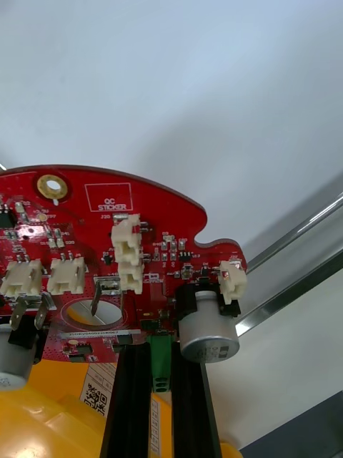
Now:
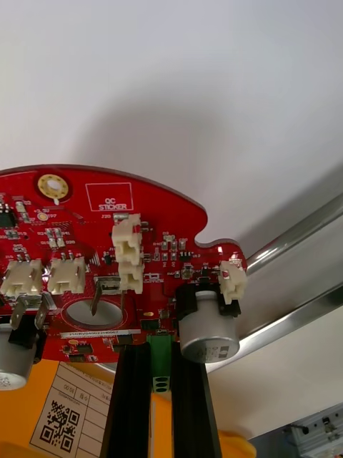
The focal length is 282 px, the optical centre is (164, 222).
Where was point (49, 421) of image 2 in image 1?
[87, 397]
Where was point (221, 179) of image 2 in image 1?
[219, 217]
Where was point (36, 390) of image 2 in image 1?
[76, 373]
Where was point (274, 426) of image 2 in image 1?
[259, 434]
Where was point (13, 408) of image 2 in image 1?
[64, 382]
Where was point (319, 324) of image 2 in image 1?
[289, 329]
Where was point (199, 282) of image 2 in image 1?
moved
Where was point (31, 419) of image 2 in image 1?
[76, 392]
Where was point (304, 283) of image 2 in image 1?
[273, 286]
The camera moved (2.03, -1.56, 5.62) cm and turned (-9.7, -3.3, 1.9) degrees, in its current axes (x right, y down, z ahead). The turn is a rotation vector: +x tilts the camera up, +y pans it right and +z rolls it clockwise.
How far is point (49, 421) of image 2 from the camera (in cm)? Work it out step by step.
Same point in image 1: (87, 397)
Lens distortion: too large to triangulate
Depth ≈ 12.8 cm
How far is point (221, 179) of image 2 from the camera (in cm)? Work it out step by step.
Same point in image 1: (219, 217)
Lens distortion: small
With the camera's turn undone = (219, 217) rotated by (9.7, 3.3, -1.9) degrees = (236, 166)
Parallax in x = 236 − 221 = 15 px
Pixels from centre = 236 − 164 = 72 px
Depth = (focal length × move right − pixels from centre × move ahead) ÷ parallax = (282 × 2.03 − 72 × 5.62) ÷ 15 = (572.46 − 404.64) ÷ 15 = 167.82 ÷ 15 = 11.2 cm
